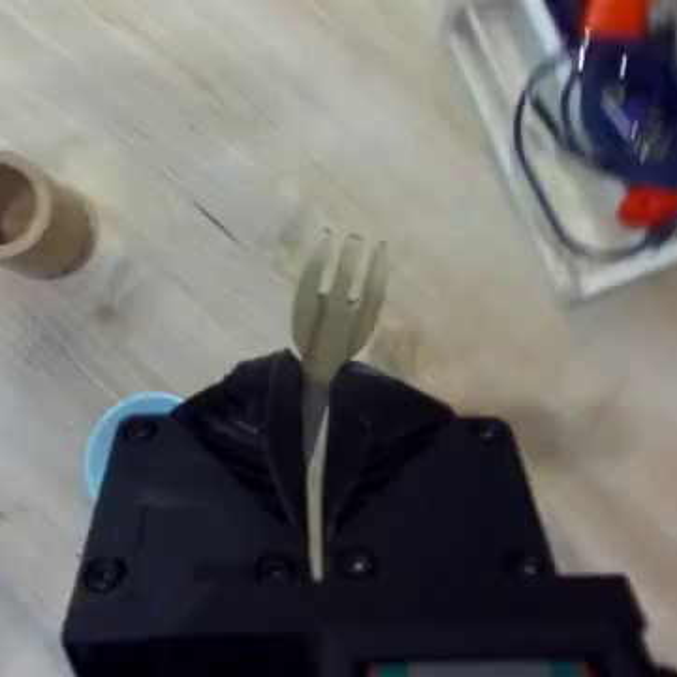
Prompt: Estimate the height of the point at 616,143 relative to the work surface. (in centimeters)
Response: approximately 4.9 cm

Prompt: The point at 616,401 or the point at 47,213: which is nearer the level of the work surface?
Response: the point at 616,401

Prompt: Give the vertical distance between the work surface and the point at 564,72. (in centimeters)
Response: approximately 4.5 cm

